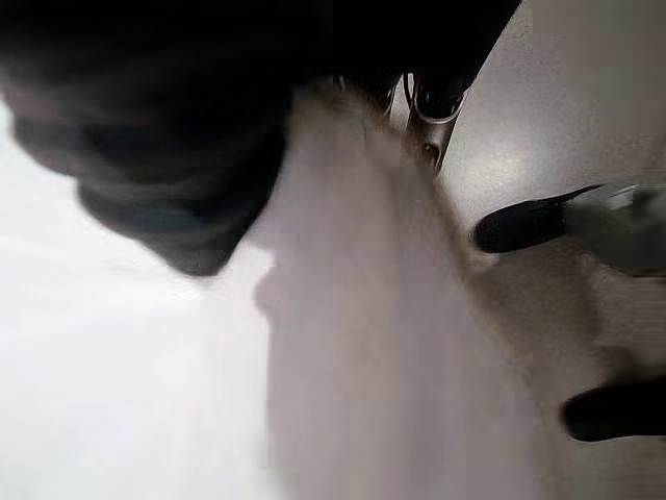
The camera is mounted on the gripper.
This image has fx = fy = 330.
What's the camera's distance to the spot at pixel (x=483, y=113)? Tell me briefly.
It's roughly 579 millimeters from the lens.
The spot at pixel (x=556, y=168) — depth? Tell me briefly.
574 millimeters.
Need depth of the spot at pixel (x=114, y=103) from the camera. Tell me briefly.
59 millimeters, roughly.
I want to know how far the spot at pixel (x=522, y=202) is from the camera. Tell me briefly.
Roughly 577 millimeters.
